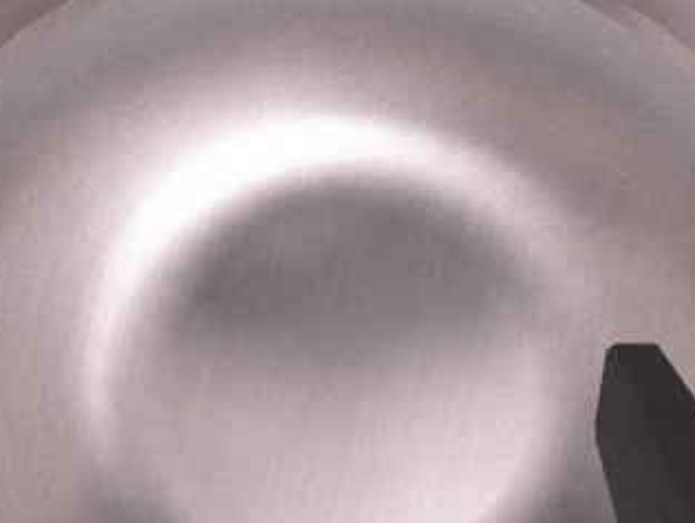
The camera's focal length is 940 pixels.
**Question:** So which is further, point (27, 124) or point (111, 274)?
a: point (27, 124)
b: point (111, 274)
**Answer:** b

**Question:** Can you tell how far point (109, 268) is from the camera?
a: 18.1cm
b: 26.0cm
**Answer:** a

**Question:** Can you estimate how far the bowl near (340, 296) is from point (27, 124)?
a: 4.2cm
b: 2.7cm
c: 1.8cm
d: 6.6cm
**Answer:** d

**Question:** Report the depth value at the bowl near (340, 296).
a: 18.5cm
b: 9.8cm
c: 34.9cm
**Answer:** a

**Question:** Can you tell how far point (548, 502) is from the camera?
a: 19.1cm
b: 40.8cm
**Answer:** a

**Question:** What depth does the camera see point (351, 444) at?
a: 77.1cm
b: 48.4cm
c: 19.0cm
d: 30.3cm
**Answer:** c

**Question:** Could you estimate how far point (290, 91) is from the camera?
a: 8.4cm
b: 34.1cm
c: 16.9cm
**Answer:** c

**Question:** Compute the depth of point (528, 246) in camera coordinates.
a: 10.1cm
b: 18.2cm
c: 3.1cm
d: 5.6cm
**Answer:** b

